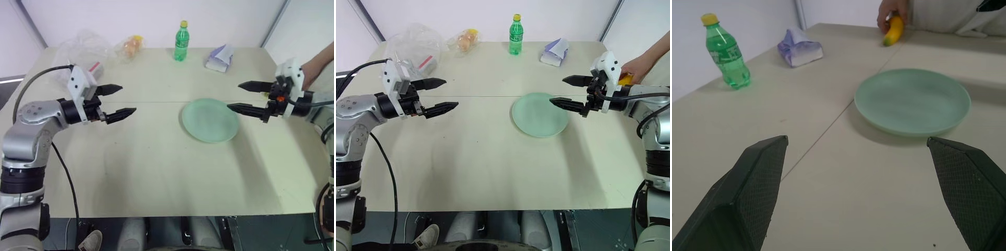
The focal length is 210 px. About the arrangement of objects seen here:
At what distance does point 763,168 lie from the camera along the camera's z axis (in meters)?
0.073

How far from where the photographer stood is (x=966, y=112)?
13.22 inches

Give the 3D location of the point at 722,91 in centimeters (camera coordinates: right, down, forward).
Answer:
(-30.5, -9.2, 53.8)

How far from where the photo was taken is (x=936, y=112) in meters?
0.367

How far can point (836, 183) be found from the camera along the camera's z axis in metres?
0.291

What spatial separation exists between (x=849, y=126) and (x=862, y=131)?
0.028m

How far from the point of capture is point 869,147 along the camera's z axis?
0.330 meters

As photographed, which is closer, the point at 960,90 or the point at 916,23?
the point at 960,90

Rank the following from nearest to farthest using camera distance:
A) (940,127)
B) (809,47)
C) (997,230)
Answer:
(997,230) < (940,127) < (809,47)

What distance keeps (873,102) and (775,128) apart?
19.6cm

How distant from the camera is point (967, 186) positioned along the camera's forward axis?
0.073 metres

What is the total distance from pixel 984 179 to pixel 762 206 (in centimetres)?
7.4

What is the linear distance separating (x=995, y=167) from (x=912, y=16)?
702mm

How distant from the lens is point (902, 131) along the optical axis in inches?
12.52

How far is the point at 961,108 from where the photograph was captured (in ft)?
1.166

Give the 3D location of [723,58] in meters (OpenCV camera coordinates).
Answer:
(-0.266, -0.158, 0.472)

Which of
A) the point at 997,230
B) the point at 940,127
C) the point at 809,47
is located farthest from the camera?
the point at 809,47

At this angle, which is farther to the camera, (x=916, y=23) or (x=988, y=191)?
(x=916, y=23)

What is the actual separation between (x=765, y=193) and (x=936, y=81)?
425mm

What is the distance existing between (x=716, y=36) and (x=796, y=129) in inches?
11.44

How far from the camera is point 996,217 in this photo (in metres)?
0.061

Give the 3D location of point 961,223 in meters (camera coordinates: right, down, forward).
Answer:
(0.045, 0.035, 0.075)

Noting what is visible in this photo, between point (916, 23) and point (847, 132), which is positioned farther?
point (916, 23)
